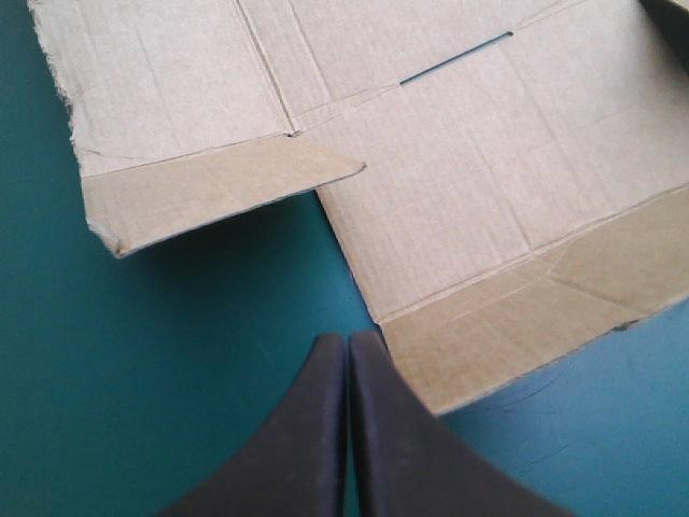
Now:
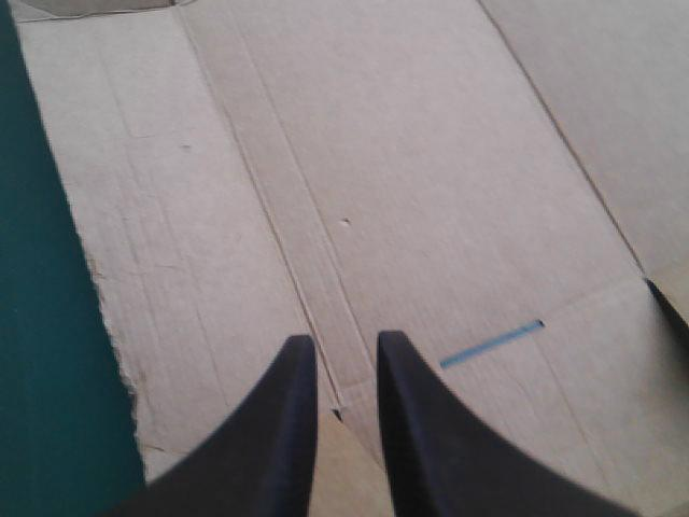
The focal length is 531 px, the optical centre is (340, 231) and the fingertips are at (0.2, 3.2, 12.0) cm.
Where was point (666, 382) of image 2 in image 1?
[647, 76]
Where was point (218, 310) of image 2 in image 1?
[160, 35]
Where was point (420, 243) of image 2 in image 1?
out of view
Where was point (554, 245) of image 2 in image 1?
out of view
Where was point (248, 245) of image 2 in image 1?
out of view
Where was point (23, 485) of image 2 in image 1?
out of view
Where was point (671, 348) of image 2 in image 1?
[653, 43]
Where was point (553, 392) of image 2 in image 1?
[520, 96]
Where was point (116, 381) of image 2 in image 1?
[54, 93]
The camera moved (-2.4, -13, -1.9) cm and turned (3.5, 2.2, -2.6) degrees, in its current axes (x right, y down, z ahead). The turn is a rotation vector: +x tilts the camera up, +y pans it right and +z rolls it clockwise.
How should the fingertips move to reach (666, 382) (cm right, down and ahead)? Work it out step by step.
Match in image 1: (647, 76)
Lens distortion: small
Corrected for the turn = (647, 76) rotated by (-3.5, -2.2, 2.6) degrees = (622, 127)
Parallax in y = 127 - 382 = -255 px
Pixels from centre = 127 - 231 = -104 px
Depth = (focal length × move down - pixels from centre × move ahead) / parallax = (531 × (-13) - (-104) × (-1.9)) / (-255) = (-6903 - 197.6) / (-255) = -7100.6 / (-255) = 27.8 cm
Right of the camera ≈ 16.9 cm
Down from the camera ≈ 7.8 cm
Offset = (right, down, depth) - fingertips = (16.9, 7.8, 27.8) - (0.2, 3.2, 12.0) = (16.7, 4.6, 15.8) cm
If I closed now, would that point be between the fingertips? no
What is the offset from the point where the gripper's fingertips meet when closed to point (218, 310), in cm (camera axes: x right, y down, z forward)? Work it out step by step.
Match in image 1: (160, 35)
Lens distortion: small
Corrected for the turn = (160, 35) rotated by (-3.5, -2.2, 2.6) degrees = (149, 60)
Parallax in y = 60 - 310 = -250 px
Pixels from centre = 60 - 231 = -171 px
Depth = (focal length × move down - pixels from centre × move ahead) / parallax = (531 × (-13) - (-171) × (-1.9)) / (-250) = (-6903 - 324.9) / (-250) = -7227.9 / (-250) = 28.9 cm
Right of the camera = (x - centre x) × depth / focal length = (218 - 340) × 28.9 / 531 = -6.6 cm
Down from the camera = (y - centre y) × depth / focal length = (310 - 231) × 28.9 / 531 = 4.3 cm
Offset = (right, down, depth) - fingertips = (-6.6, 4.3, 28.9) - (0.2, 3.2, 12.0) = (-6.8, 1.1, 16.9) cm
If I closed now, would that point be between the fingertips? no
